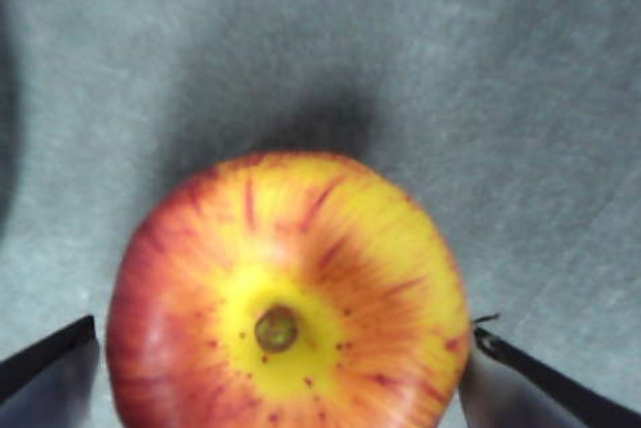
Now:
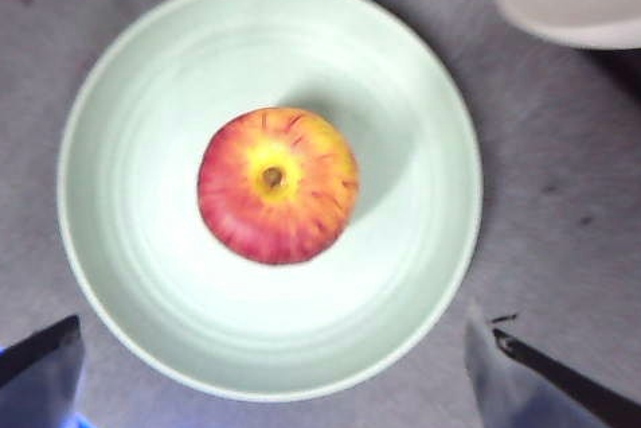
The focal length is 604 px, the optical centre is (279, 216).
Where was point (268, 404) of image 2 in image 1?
out of view
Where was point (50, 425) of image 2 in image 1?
on the gripper
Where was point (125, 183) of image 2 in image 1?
out of view
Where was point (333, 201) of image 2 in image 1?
moved
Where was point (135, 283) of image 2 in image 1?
out of view
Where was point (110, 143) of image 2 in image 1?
out of view
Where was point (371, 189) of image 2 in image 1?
out of view
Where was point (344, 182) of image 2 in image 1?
moved
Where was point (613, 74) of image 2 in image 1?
out of view
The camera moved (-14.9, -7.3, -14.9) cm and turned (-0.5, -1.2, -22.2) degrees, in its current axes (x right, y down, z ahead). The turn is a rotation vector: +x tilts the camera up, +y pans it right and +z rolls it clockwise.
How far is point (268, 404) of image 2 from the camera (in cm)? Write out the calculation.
Same point in image 1: out of view, so can't triangulate
Depth ≈ 32.4 cm
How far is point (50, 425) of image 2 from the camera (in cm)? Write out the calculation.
Same point in image 1: it moves with the camera, so can't triangulate
Depth ≈ 11.1 cm
